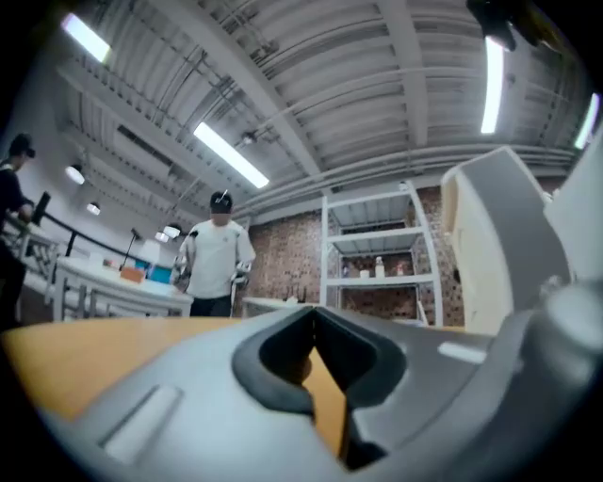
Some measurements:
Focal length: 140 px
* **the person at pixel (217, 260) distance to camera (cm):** 99.6
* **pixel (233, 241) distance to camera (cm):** 109.1
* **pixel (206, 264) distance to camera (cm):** 95.2
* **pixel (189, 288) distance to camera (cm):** 90.2
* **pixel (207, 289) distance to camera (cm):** 93.7
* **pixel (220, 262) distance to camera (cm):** 101.3
